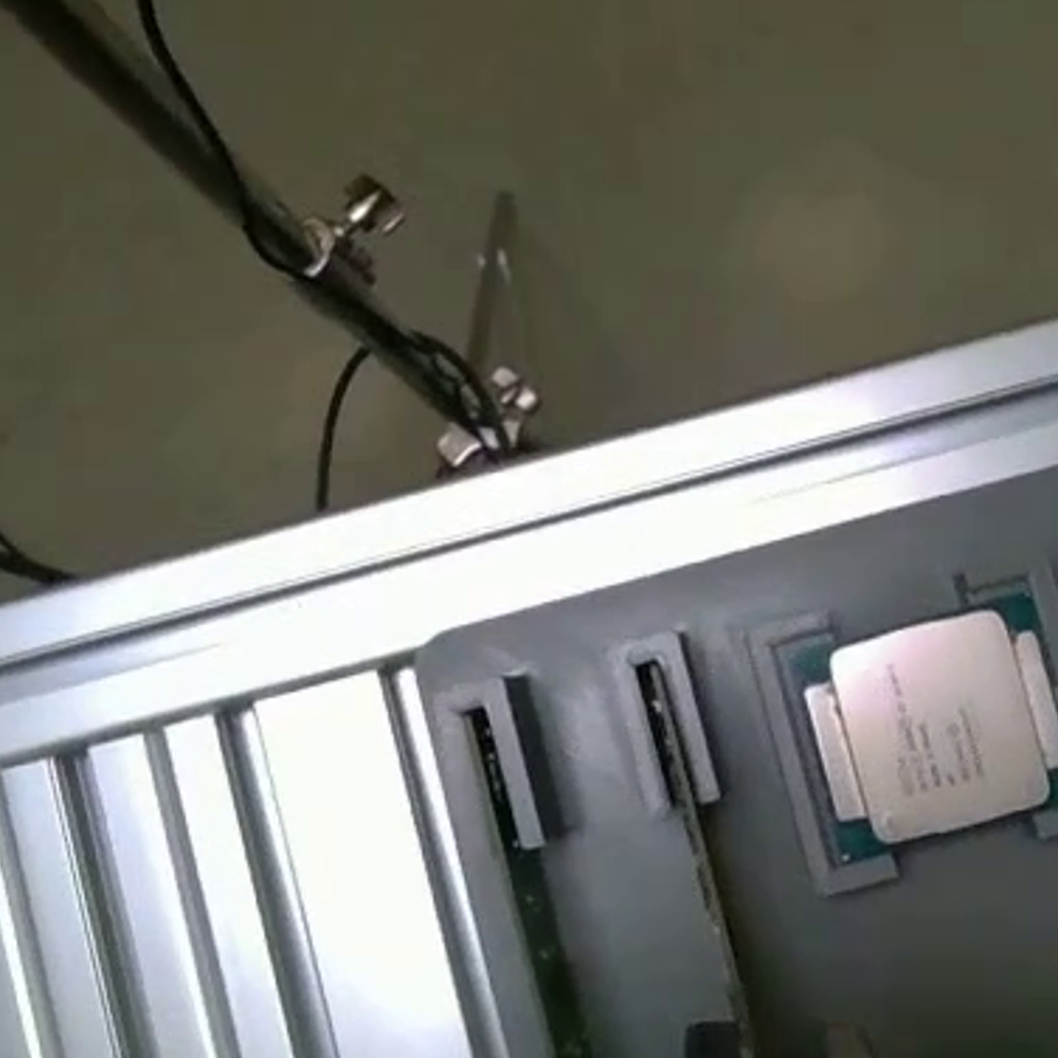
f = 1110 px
Operator: Does moving the processor chip seen at (938, 727) a short way to the left in the image take it farther from the ram seen at (707, 884)?
Robot: no
Operator: If someone behind the camera can't find the processor chip seen at (938, 727), should I say check to the right or left of the ram seen at (707, 884)?
Robot: right
